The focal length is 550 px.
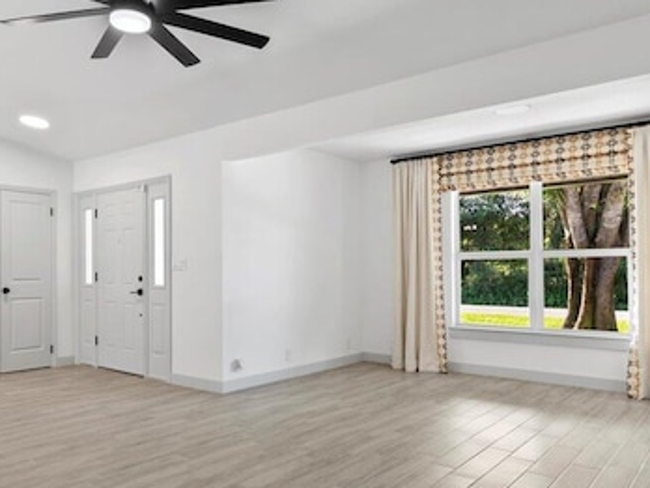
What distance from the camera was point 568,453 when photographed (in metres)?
3.88

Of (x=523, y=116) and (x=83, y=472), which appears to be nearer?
(x=83, y=472)

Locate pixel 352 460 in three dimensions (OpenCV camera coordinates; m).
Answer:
(0.16, 1.39, 3.50)

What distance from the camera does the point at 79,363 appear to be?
6824 mm

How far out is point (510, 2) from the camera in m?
3.55

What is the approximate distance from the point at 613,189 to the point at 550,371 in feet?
6.49

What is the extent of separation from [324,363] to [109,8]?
485cm

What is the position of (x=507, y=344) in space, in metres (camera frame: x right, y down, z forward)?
(1.99, 1.16, 6.56)

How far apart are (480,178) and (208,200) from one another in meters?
3.13

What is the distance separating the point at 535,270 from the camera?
21.6 feet

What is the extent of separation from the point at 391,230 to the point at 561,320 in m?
2.14

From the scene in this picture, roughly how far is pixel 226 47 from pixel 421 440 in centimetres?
322

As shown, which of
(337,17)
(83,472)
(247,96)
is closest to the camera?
(83,472)

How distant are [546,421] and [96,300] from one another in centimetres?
515

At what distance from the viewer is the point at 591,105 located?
17.4 ft

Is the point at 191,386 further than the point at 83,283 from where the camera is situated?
No

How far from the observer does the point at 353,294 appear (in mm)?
7431

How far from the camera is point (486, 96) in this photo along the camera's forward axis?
3.99 m

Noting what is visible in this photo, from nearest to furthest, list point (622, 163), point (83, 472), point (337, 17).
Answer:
point (83, 472) < point (337, 17) < point (622, 163)

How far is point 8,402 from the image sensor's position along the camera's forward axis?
4.65 metres

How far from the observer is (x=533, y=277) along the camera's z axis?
659cm

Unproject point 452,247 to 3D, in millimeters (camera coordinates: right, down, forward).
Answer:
(1506, 66, 7124)

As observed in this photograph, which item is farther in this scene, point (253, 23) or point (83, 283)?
point (83, 283)
